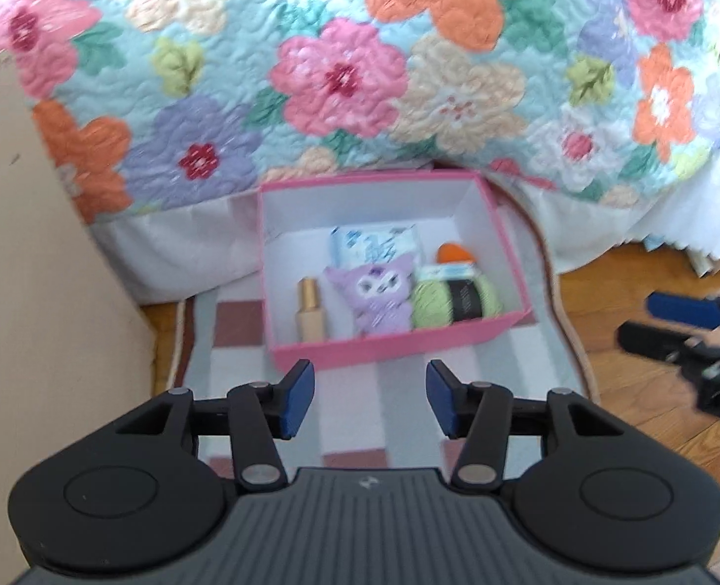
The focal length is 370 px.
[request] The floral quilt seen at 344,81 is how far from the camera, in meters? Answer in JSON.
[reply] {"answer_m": 0.373}
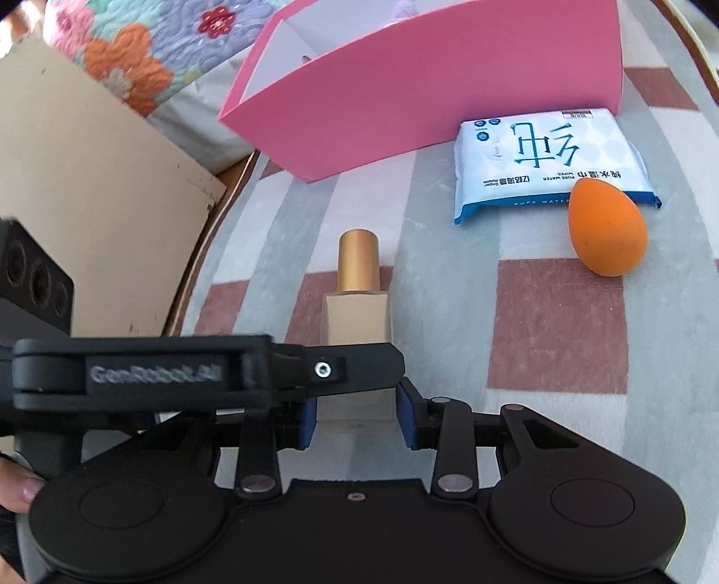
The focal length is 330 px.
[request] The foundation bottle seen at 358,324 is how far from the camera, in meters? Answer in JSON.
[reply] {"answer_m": 0.144}
